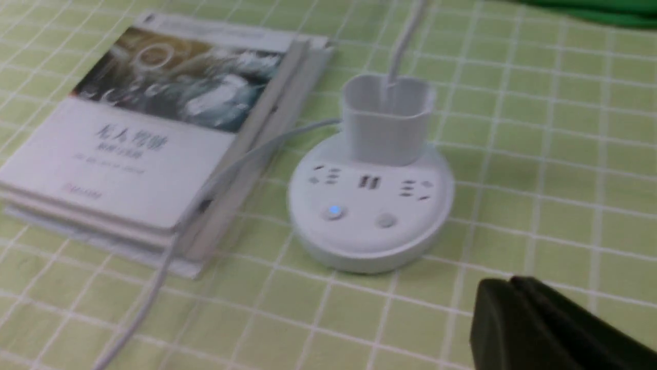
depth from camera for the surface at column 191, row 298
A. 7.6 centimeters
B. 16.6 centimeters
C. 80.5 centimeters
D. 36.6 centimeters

D

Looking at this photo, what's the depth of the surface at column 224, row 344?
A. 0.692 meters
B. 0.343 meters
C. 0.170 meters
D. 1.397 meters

B

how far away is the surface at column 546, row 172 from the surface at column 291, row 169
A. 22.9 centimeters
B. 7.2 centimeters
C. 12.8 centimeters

A

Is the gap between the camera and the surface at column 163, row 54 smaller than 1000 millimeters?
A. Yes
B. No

A

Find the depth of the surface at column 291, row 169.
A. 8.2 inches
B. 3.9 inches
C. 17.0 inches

C

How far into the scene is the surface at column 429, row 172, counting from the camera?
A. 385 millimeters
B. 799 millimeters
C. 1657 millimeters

A

